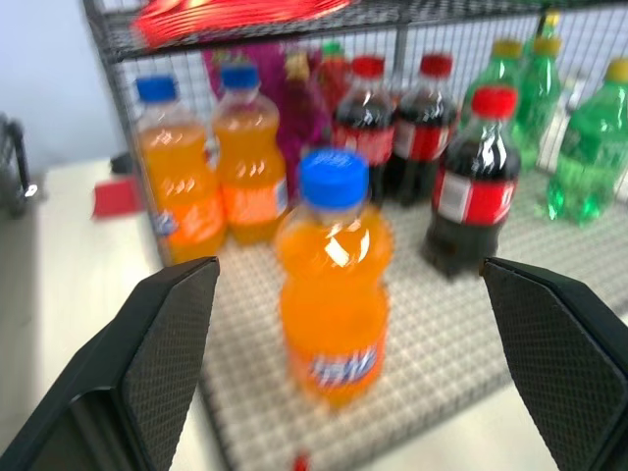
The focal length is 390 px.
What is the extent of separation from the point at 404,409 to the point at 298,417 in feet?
0.22

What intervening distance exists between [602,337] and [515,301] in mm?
25

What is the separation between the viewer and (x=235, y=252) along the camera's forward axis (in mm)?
374

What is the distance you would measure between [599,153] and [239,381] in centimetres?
38.0

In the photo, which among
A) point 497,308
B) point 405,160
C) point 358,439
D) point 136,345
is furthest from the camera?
point 405,160

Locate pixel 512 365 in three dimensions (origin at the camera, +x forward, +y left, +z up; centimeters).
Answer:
(8.9, -4.6, -3.0)

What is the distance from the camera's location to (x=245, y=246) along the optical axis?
15.03 inches

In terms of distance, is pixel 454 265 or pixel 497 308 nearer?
pixel 497 308

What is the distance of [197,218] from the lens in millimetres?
333

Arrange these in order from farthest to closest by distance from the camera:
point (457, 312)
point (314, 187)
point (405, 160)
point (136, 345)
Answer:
point (405, 160) > point (457, 312) > point (314, 187) > point (136, 345)

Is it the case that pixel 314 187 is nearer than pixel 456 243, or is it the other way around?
pixel 314 187

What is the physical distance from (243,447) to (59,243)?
0.954 ft

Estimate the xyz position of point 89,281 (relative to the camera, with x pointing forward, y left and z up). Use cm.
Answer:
(33.9, 19.8, -3.9)

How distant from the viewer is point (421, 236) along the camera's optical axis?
38.5cm

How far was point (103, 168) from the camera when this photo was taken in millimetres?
513

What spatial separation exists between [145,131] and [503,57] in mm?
364

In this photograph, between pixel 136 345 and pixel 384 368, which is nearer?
pixel 136 345

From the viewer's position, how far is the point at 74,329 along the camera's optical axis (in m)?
0.30

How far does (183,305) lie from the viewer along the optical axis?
7.8cm

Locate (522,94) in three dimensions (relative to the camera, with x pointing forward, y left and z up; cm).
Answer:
(43.6, -23.6, 16.2)

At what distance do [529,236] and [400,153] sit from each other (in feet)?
0.50

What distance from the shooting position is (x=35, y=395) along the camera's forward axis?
0.25 meters

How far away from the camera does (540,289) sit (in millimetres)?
77
